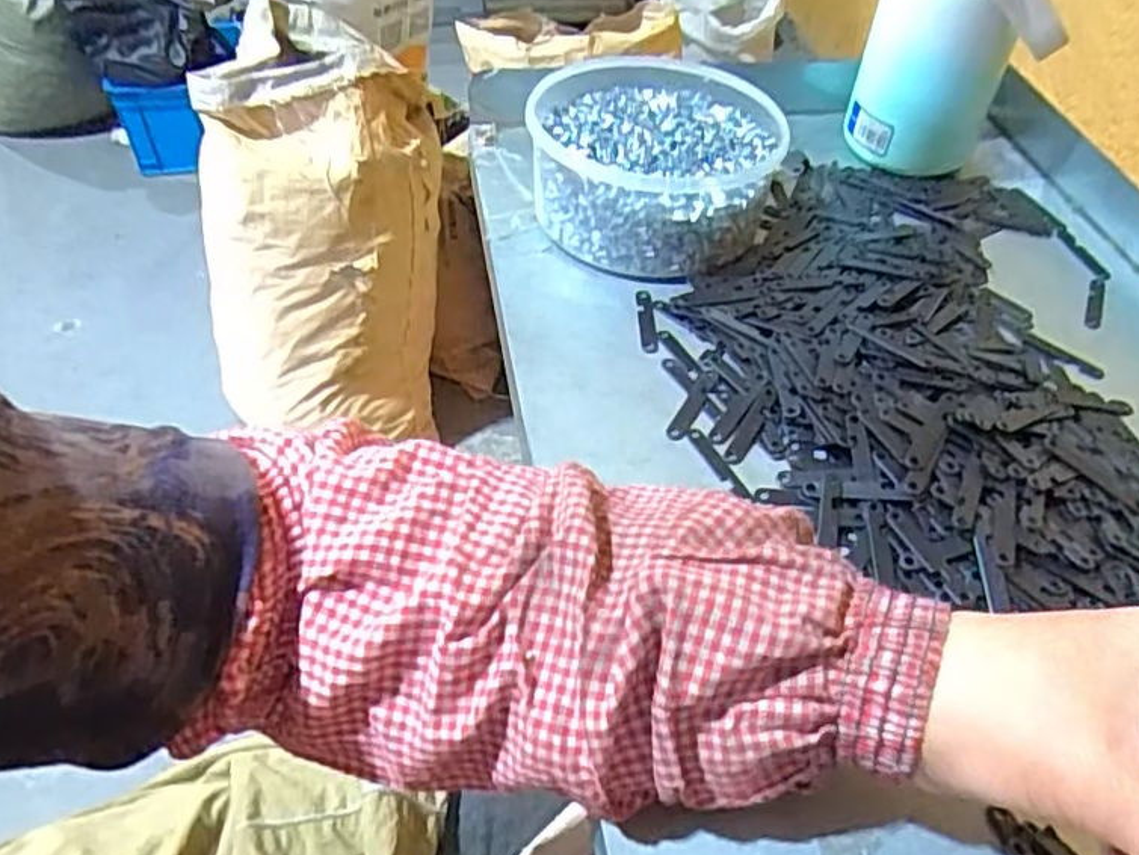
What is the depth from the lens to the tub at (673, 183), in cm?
54.0
